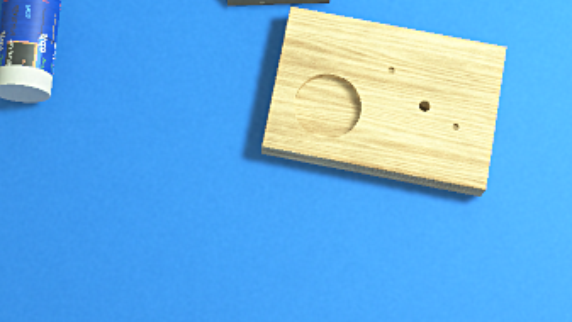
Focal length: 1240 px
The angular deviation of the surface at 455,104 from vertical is 90°.
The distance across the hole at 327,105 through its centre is 0.05 m.
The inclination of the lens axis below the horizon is 75°.
